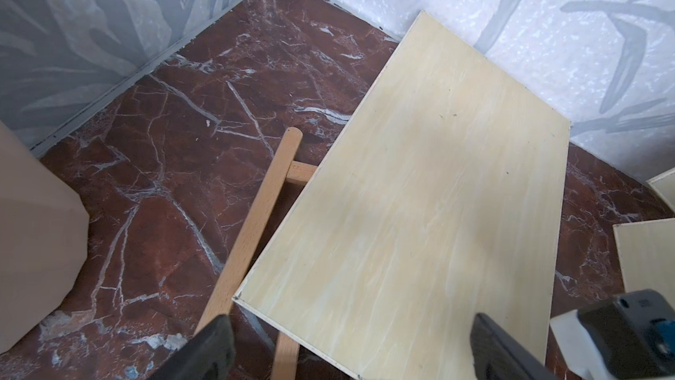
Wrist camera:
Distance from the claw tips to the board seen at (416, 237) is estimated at 0.193 m.
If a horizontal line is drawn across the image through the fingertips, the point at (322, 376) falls below it.
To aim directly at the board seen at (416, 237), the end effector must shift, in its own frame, down.
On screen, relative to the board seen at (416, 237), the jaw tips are lower.
